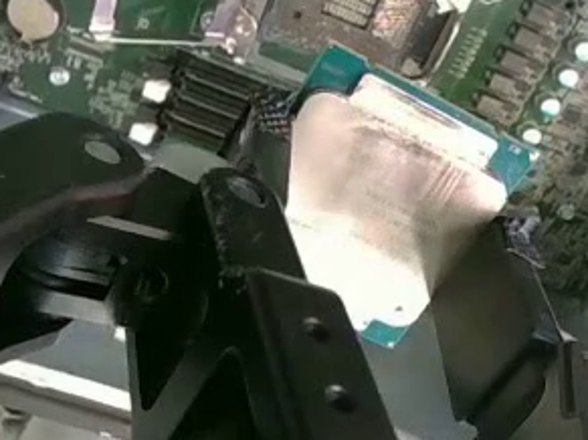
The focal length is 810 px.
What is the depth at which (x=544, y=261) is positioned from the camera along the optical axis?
37.6 cm

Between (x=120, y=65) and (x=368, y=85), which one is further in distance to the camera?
(x=120, y=65)

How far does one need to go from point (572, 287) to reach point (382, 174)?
269mm

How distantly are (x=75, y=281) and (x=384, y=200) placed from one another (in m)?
0.063

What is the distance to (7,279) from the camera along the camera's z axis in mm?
100

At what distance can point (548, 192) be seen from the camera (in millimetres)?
354

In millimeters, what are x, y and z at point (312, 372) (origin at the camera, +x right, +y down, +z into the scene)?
(2, 15, 79)

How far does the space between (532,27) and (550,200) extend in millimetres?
84

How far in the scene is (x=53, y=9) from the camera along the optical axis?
12.46 inches

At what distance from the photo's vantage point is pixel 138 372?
0.106 meters

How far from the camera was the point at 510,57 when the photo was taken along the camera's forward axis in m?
0.317

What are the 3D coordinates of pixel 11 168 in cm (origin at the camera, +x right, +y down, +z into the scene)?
(-3.2, -0.6, 9.2)

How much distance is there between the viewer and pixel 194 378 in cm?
9.6

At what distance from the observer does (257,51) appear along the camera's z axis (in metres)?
0.324

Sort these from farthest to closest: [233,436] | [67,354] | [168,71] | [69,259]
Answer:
[168,71], [67,354], [69,259], [233,436]

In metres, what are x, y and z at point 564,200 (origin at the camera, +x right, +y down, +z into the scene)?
(0.122, -0.009, 0.357)

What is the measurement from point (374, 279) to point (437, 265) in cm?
1.2

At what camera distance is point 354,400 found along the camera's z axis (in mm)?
79

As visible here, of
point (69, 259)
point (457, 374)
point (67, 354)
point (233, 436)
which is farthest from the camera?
point (67, 354)

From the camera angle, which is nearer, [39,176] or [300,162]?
[39,176]

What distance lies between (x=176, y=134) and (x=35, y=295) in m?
0.250

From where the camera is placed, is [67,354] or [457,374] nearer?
[457,374]

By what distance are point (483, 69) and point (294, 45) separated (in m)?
0.078
